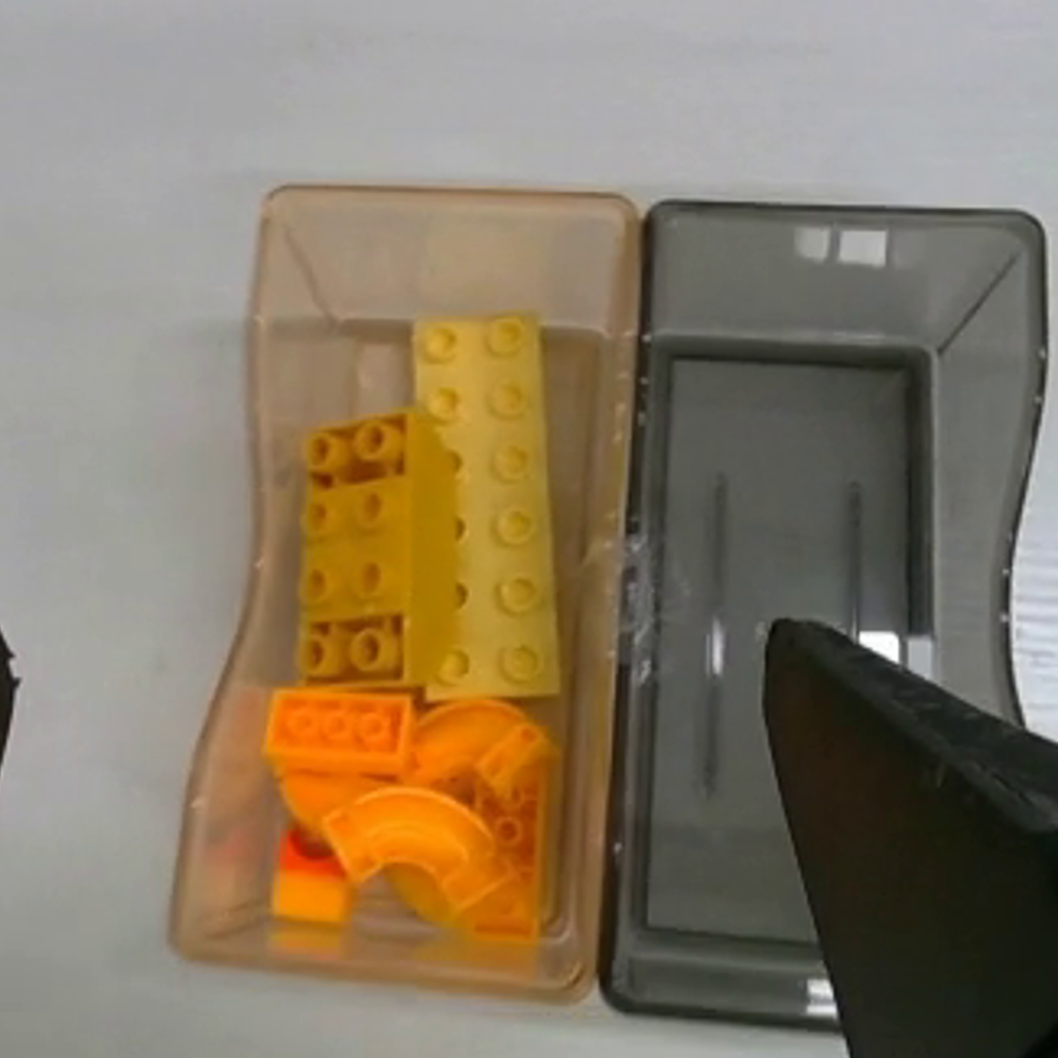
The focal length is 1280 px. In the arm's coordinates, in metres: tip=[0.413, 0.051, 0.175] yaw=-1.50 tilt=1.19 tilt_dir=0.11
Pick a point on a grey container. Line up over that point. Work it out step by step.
Grey container: at (841, 359)
Where the gripper would land: (473, 770)
Error right in the picture ≈ 0.092 m
Error up in the picture ≈ 0.100 m
Picture right, in the arm's axes = (cos(yaw), sin(yaw)) = (cos(-1.50), sin(-1.50)) = (0.071, -0.997)
Picture up, in the arm's axes = (-sin(yaw), cos(yaw)) = (0.997, 0.071)
Move = error right * picture right + error up * picture up = 0.092 * (0.071, -0.997) + 0.100 * (0.997, 0.071) = (0.106, -0.085) m
Target = tip + move = (0.413, 0.051) + (0.106, -0.085) = (0.519, -0.034) m
Length of the move = sqrt(0.106^2 + (-0.085)^2) = 0.136 m
Lined up already (within 0.02 m)? 0.136 >= 0.02, so no
